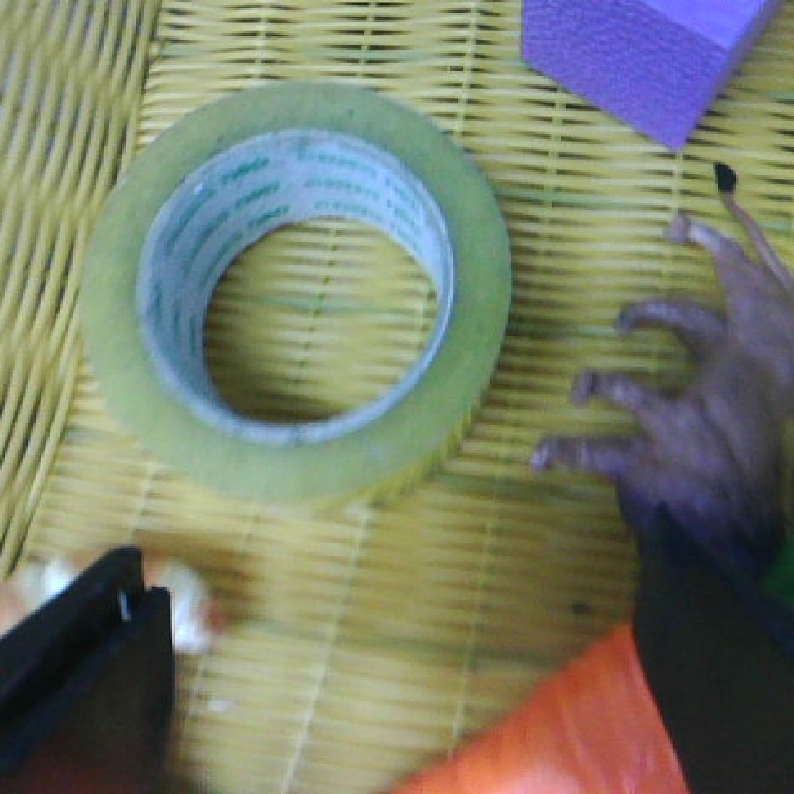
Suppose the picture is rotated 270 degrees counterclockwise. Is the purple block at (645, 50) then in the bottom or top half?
Bottom.

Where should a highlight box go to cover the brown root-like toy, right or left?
Right.

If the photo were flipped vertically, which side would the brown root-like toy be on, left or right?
Right.

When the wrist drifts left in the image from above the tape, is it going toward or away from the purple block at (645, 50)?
Away from.

